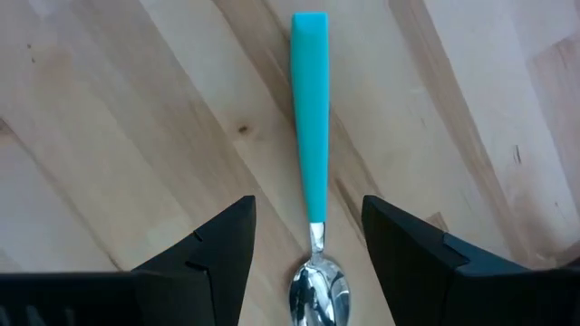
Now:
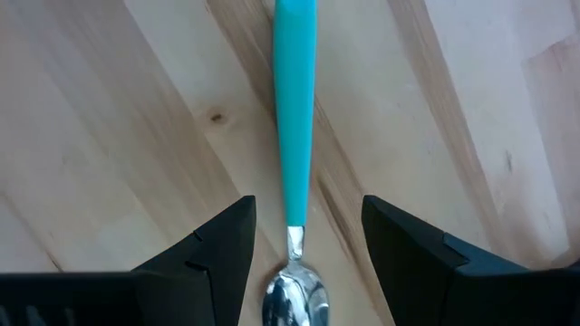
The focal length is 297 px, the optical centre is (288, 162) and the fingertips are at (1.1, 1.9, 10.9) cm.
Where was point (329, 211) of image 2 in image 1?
[347, 208]
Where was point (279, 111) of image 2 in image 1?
[298, 122]
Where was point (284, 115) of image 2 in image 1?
[302, 125]
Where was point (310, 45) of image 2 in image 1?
[323, 61]
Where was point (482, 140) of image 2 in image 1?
[490, 138]
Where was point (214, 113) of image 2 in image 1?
[240, 125]
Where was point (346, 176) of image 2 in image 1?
[361, 175]
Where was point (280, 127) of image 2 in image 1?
[299, 135]
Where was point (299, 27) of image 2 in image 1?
[313, 46]
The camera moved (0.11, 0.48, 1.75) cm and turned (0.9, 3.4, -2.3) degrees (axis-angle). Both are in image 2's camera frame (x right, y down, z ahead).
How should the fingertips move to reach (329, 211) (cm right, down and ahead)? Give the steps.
Same point in image 1: (347, 208)
Lens distortion: small
Without the rotation = (347, 208) rotated by (-0.9, -3.4, 2.3) degrees = (327, 214)
Shift in y = 214 - 211 = 3 px, too small to triangulate
Estimated depth ≈ 16.3 cm
Right of the camera = (x - centre x) × depth / focal length = (329 - 288) × 16.3 / 297 = 2.3 cm
Down from the camera = (y - centre y) × depth / focal length = (211 - 162) × 16.3 / 297 = 2.7 cm
Offset = (right, down, depth) - fingertips = (2.3, 2.7, 16.3) - (1.1, 1.9, 10.9) = (1.2, 0.8, 5.4) cm
Between the fingers? no
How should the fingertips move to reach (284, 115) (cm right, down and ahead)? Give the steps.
Same point in image 1: (302, 125)
Lens distortion: small
Without the rotation = (302, 125) rotated by (-0.9, -3.4, 2.3) degrees = (286, 130)
Shift in y = 130 - 115 = 15 px
Pixels from centre = 130 - 162 = -32 px
Depth = (focal length × move down - pixels from centre × move ahead) / shift = (297 × 0.48 - (-32) × 1.75) / 15 = (142.56 - (-56)) / 15 = 198.56 / 15 = 13.2 cm
Right of the camera = (x - centre x) × depth / focal length = (284 - 288) × 13.2 / 297 = -0.2 cm
Down from the camera = (y - centre y) × depth / focal length = (115 - 162) × 13.2 / 297 = -2.1 cm
Offset = (right, down, depth) - fingertips = (-0.2, -2.1, 13.2) - (1.1, 1.9, 10.9) = (-1.3, -4.0, 2.3) cm
Between the fingers? no
